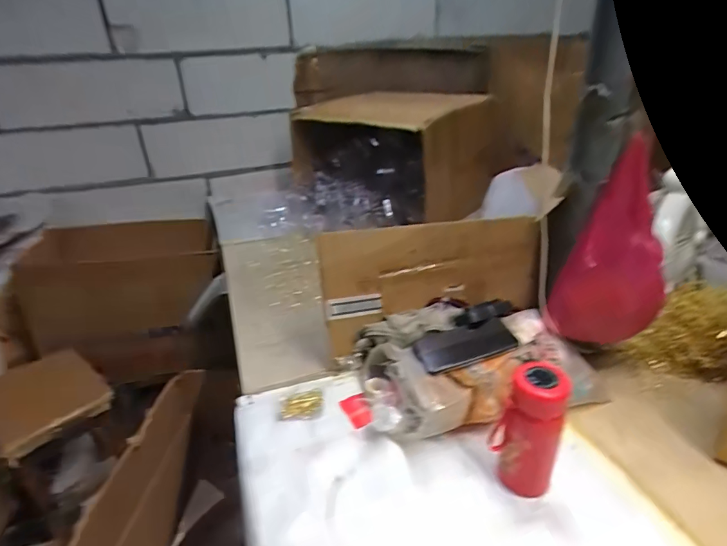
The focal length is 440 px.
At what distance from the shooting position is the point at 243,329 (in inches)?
39.66

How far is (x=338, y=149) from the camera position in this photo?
4.972 feet

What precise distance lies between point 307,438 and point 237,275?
69.7cm

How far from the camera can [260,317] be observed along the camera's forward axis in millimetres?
1030

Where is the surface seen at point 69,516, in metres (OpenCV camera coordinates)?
(-0.898, 0.743, 1.338)

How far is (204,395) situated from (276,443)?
65.8 cm

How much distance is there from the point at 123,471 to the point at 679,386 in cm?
128.1

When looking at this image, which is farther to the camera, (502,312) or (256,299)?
(256,299)

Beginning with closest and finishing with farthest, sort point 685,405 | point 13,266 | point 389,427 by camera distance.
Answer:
point 389,427
point 685,405
point 13,266

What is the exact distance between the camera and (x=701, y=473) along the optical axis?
0.625 meters

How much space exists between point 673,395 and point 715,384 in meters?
0.073

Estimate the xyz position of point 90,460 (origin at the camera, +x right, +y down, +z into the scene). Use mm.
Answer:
(-1035, 708, 1661)

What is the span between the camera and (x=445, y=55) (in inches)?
56.05

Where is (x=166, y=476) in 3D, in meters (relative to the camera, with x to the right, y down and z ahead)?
(-0.542, 0.559, 1.208)

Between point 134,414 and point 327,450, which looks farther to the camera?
point 134,414

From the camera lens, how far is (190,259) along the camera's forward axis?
1417 mm

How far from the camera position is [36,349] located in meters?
1.481

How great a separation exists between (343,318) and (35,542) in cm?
129.4

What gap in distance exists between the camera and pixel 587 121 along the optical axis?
2.157 feet

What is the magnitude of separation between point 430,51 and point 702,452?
4.094 feet

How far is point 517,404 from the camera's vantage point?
538mm

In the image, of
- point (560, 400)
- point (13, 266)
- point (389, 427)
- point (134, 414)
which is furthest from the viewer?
point (134, 414)

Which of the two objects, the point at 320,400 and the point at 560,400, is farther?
the point at 320,400
